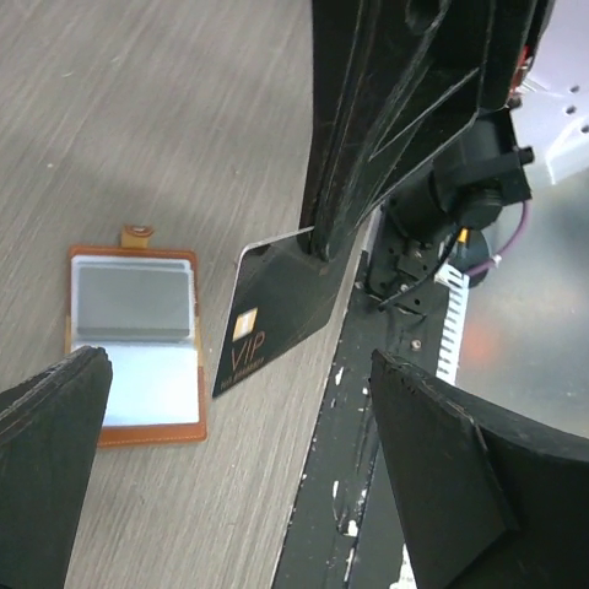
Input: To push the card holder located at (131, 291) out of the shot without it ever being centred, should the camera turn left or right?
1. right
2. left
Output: 1
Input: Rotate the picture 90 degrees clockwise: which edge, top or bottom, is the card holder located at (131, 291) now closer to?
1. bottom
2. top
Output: 2
